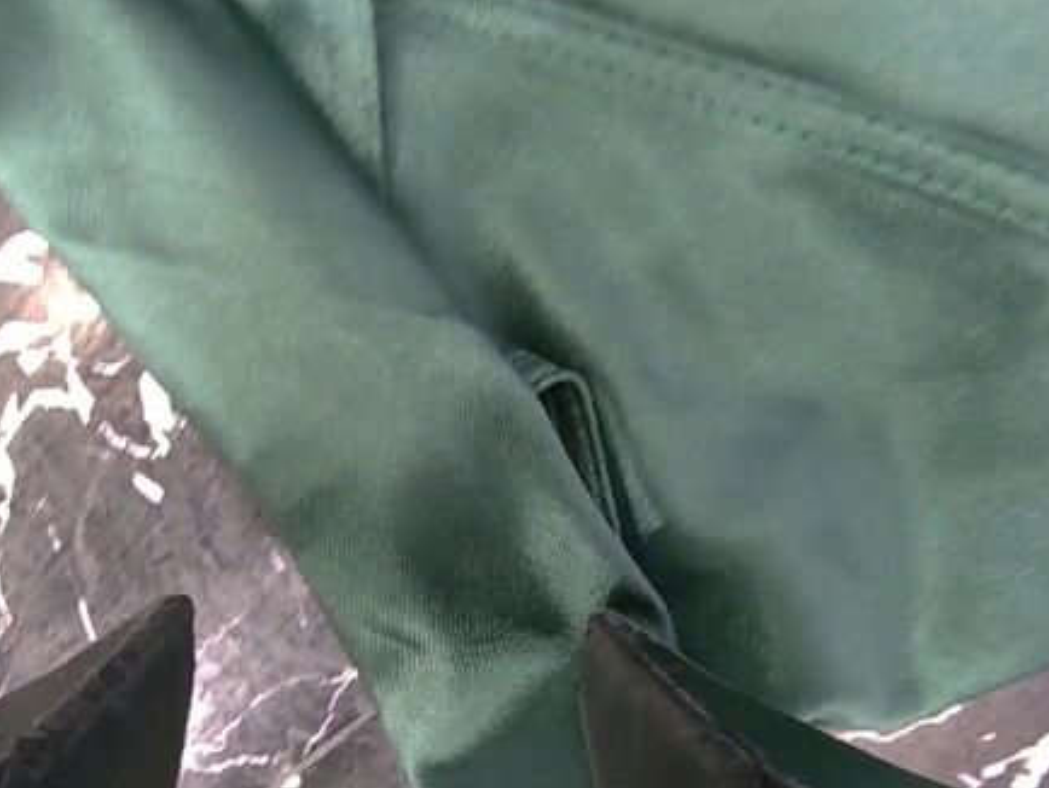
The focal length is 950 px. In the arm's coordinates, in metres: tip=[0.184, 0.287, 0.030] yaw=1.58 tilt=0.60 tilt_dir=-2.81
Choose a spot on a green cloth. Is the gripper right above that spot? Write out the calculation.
Green cloth: at (670, 269)
Going straight down, the gripper lands at: (375, 631)
Offset right in the image ≈ 0.042 m
Offset up in the image ≈ 0.054 m
Image right, in the arm's axes = (cos(yaw), sin(yaw)) = (cos(1.58), sin(1.58)) = (-0.009, 1.000)
Image up, in the arm's axes = (-sin(yaw), cos(yaw)) = (-1.000, -0.009)
Move = offset right × image right + offset up × image up = 0.042 × (-0.009, 1.000) + 0.054 × (-1.000, -0.009) = (-0.054, 0.042) m
New position = tip + move = (0.184, 0.287) + (-0.054, 0.042) = (0.130, 0.329) m
Length of the move = √((-0.054)² + 0.042²) = 0.068 m
Lined up (within 0.02 m)? 0.068 ≥ 0.02, so no
